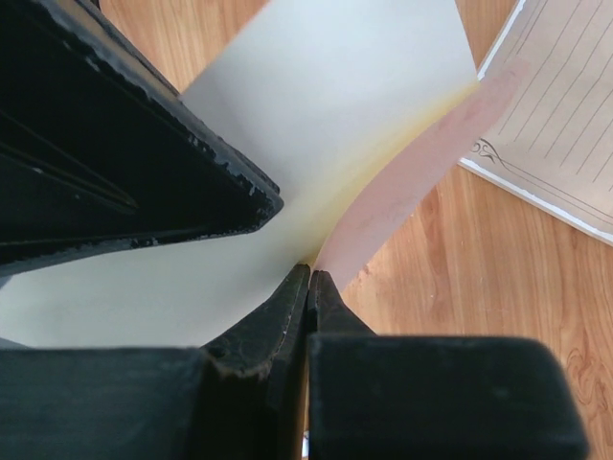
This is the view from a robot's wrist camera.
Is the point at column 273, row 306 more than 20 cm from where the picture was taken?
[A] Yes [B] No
B
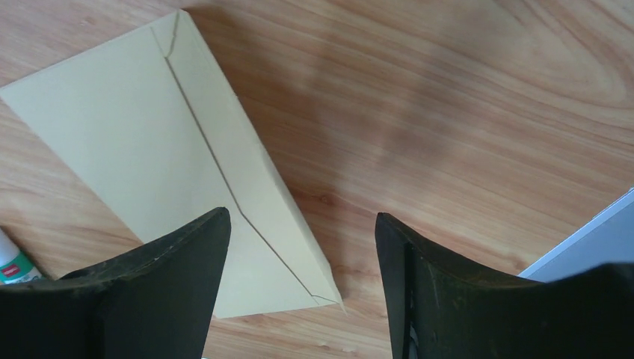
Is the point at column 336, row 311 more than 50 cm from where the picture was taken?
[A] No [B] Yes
A
